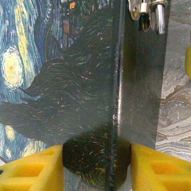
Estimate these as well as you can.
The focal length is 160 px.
* **the Starry Night box at (45, 79) vertical misalignment, end effector frame:** Up 0.04 metres.
* **end effector lateral offset to the Starry Night box at (45, 79):** Left 0.03 metres.
* **sensor-to-Starry Night box at (45, 79) distance:** 0.09 metres.
